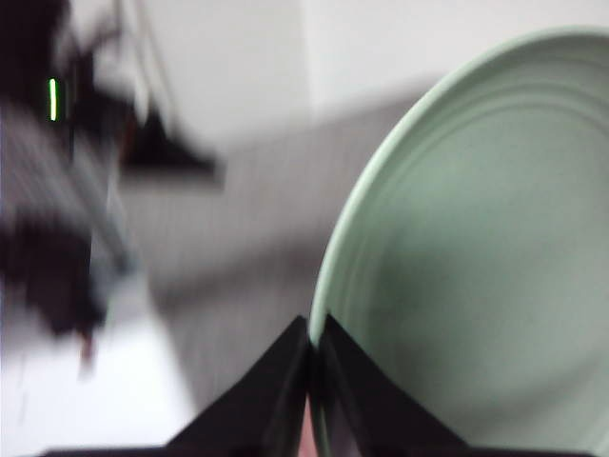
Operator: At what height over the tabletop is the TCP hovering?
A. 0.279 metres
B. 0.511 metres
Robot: A.
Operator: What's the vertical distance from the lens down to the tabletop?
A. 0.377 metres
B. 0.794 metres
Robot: A.
